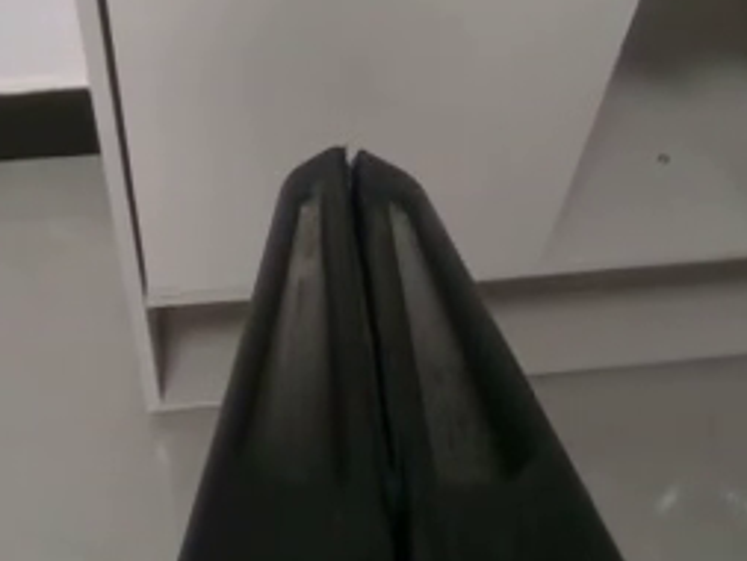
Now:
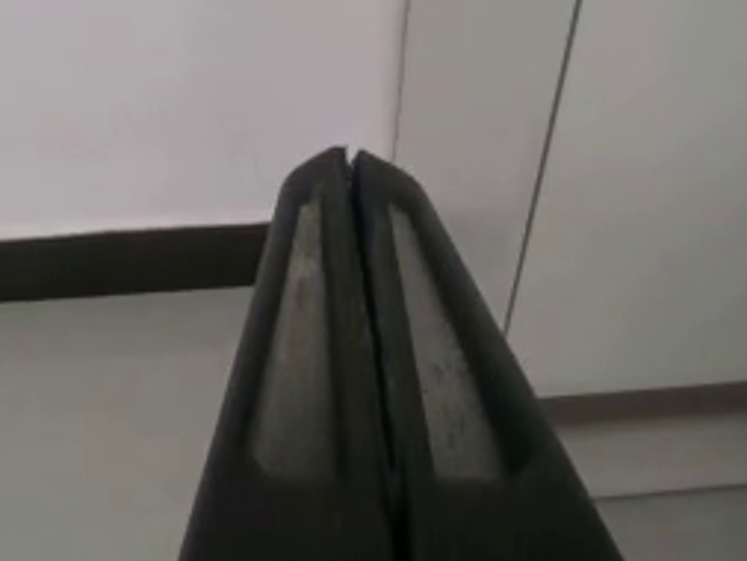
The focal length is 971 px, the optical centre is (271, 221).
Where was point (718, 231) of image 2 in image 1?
[343, 118]
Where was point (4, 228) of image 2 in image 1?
out of view
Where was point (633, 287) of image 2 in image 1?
[262, 179]
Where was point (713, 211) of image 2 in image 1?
[327, 95]
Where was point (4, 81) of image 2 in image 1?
out of view
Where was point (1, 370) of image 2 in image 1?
out of view
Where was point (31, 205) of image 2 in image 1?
out of view
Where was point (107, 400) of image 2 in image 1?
out of view
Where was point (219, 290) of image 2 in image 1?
out of view
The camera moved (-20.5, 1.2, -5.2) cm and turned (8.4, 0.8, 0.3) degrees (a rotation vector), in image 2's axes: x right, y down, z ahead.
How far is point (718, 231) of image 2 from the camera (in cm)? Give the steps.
In image 1: (343, 118)
Lens distortion: small
Without the rotation = (343, 118) rotated by (-8.4, -0.8, -0.3) degrees = (329, 260)
Disparity in x = 329 - 718 = -389 px
Pixels from centre = 329 - 271 = 58 px
Depth = (focal length * move right - pixels from centre * move ahead) / disparity = (971 * (-20.5) - 58 * (-5.2)) / (-389) = (-19905.5 - (-301.6)) / (-389) = -19603.9 / (-389) = 50.4 cm
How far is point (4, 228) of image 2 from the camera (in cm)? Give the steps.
In image 1: out of view, so can't triangulate
Estimated depth: about 71.5 cm
